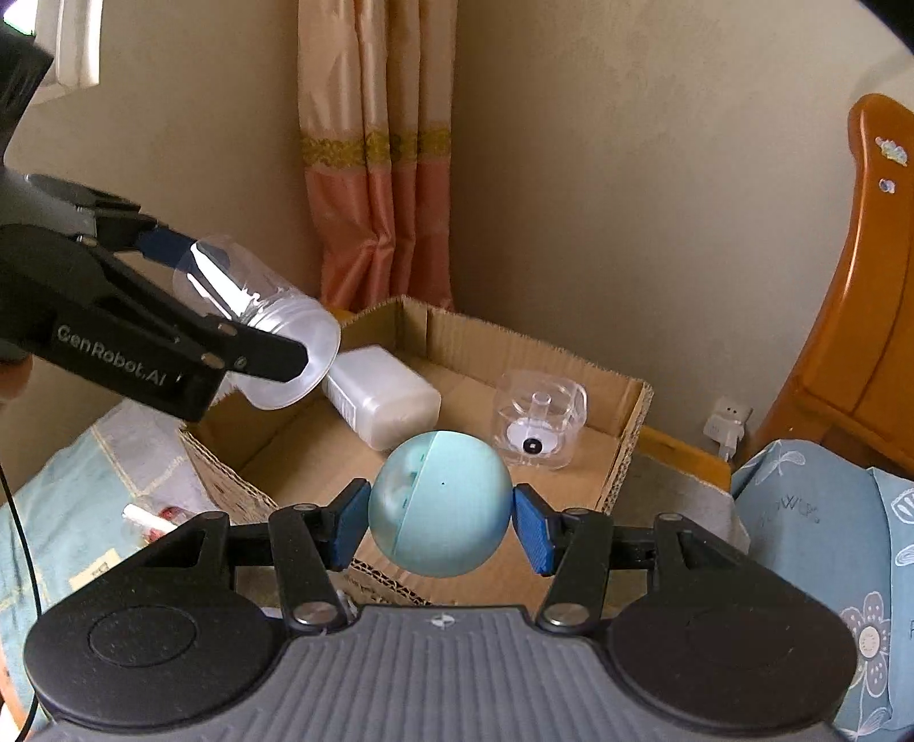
Cutting a taut straight cable from the camera to each object, which object, the white rectangular bottle @ (383, 393) or the pale blue ball, gets the longer cable?
Options: the pale blue ball | the white rectangular bottle
the white rectangular bottle
A laser rangefinder at the camera fires one pulse that strikes both the white rectangular bottle @ (383, 393) and the pale blue ball. Does the reflection off the white rectangular bottle @ (383, 393) come back later?
Options: yes | no
yes
